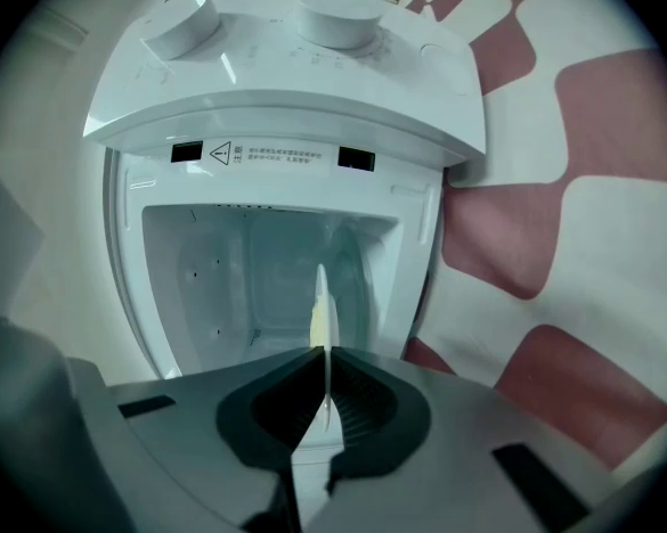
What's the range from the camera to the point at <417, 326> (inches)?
6.0 in
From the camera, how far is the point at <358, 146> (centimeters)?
8.7 cm
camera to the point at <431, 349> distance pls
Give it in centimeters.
13.1 cm
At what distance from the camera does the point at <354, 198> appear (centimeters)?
9.8 cm
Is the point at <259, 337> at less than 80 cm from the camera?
yes
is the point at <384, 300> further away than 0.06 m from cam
yes
